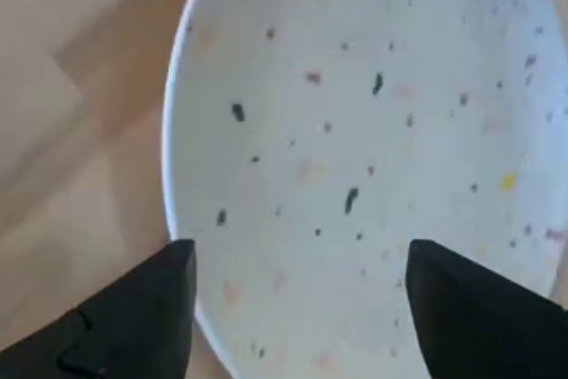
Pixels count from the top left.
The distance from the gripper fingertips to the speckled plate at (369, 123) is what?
About 0.101 meters

